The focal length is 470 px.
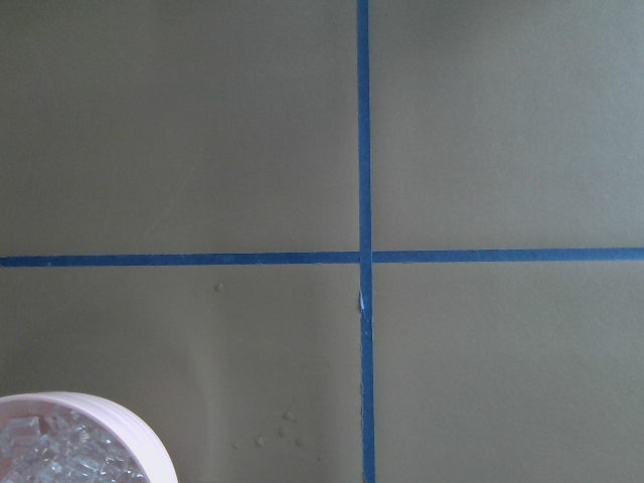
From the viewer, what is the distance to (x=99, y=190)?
425 millimetres

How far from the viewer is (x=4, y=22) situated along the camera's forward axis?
444mm

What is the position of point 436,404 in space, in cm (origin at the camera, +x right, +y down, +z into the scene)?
(9.4, 13.6, 38.6)

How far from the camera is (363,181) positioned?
40.2cm

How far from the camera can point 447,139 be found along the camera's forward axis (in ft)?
1.30

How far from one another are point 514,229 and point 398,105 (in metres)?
0.14

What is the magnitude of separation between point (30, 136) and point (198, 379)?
276mm

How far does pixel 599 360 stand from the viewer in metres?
0.38

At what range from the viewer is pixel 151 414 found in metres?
0.41

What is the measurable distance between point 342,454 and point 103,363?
8.90 inches

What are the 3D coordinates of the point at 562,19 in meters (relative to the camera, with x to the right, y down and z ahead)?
(0.202, -0.186, 0.391)

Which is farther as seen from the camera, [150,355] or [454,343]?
[150,355]

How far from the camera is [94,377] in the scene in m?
0.42

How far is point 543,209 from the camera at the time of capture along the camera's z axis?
1.265ft

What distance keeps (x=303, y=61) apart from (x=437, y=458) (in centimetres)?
35.7

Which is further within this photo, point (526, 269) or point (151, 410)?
point (151, 410)

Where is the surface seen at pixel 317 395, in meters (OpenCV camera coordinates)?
(-0.005, 0.133, 0.396)

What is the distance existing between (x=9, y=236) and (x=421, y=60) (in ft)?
1.34

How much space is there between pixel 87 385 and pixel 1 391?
8.5 centimetres

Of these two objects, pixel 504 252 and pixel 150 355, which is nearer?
pixel 504 252

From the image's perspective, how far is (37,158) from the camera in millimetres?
433
